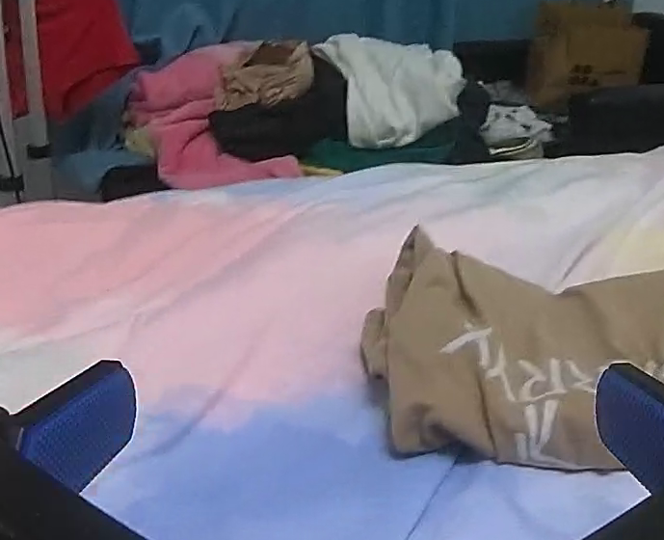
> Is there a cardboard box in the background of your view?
Yes, there is a brown cardboard box at the back on the right.
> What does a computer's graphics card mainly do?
It processes and renders the images shown on the screen.
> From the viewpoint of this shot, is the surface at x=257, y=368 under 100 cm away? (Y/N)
Y
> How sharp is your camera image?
Somewhat soft and grainy.
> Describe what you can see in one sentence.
A folded tan cloth item with white lettering lies on a pastel-coloured sheet between two blue gripper fingers, with a pile of clothes or fabric and a cardboard box behind it.
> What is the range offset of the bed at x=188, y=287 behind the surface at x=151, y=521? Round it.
19 cm
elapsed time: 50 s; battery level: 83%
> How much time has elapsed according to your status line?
50 seconds have elapsed.
